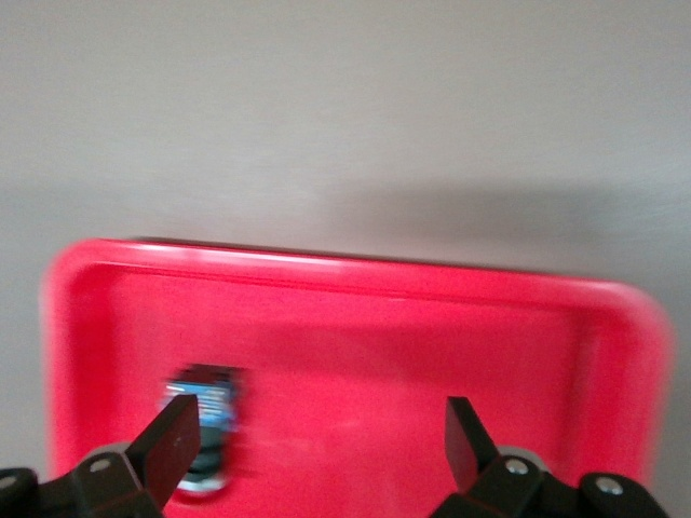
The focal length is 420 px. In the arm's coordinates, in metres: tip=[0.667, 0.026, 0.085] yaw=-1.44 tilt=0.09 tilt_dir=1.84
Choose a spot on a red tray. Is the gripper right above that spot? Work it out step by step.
Red tray: at (353, 348)
Where the gripper would land: (344, 352)
Gap right in the picture ≈ 0.005 m
Gap up in the picture ≈ 0.002 m
Picture right, in the arm's axes = (cos(yaw), sin(yaw)) = (cos(-1.44), sin(-1.44)) = (0.130, -0.991)
Picture up, in the arm's axes = (-sin(yaw), cos(yaw)) = (0.991, 0.130)
Move = gap right · picture right + gap up · picture up = 0.005 · (0.130, -0.991) + 0.002 · (0.991, 0.130) = (0.003, -0.005) m
New position = tip + move = (0.667, 0.026) + (0.003, -0.005) = (0.670, 0.021) m
Length of the move = √(0.003² + (-0.005)²) = 0.006 m
Lined up (within 0.02 m)? 0.006 < 0.02, so yes
